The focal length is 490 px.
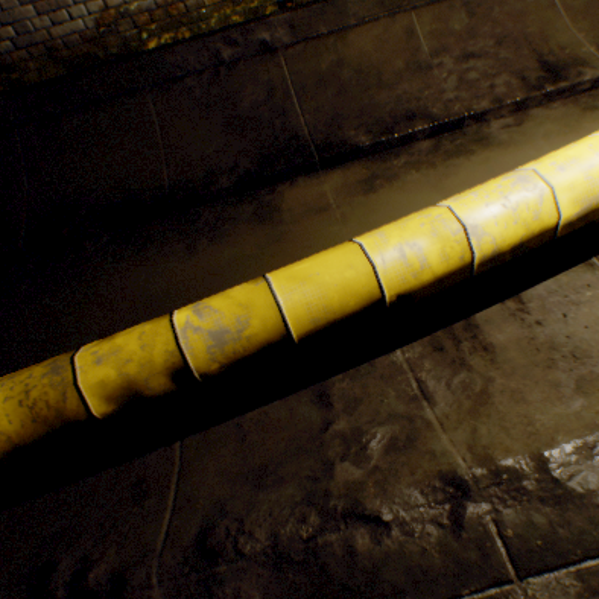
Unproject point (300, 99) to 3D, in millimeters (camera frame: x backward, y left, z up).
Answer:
(-4546, -16, 1750)

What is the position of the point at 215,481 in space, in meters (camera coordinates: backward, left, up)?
(-2.19, 0.39, -0.85)

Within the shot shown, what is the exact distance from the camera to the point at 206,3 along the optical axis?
452cm

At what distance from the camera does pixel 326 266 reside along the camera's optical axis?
2339 mm

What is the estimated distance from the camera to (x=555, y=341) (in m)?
2.41

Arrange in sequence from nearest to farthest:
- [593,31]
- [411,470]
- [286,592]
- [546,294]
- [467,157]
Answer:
[286,592] → [411,470] → [546,294] → [467,157] → [593,31]

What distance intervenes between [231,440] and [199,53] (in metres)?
3.72

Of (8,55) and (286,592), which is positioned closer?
(286,592)

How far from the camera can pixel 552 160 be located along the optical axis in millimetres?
2503

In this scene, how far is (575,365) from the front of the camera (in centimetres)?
223

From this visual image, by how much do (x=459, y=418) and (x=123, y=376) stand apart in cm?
153

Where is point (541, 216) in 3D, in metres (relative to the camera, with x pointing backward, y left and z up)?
(-2.41, -1.20, 0.40)

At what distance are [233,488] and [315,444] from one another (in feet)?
1.38

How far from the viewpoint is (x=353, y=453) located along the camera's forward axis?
2.11 metres

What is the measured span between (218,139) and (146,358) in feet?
9.19

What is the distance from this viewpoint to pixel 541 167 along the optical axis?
8.15 feet

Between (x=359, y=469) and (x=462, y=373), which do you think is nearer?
(x=359, y=469)

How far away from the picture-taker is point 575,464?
1.72 m

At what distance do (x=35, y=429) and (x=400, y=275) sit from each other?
1813 millimetres

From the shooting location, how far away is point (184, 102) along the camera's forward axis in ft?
15.3

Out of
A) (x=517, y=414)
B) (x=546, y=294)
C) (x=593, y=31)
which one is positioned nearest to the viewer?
(x=517, y=414)

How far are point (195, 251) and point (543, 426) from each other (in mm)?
2746

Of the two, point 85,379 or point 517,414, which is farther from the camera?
point 85,379
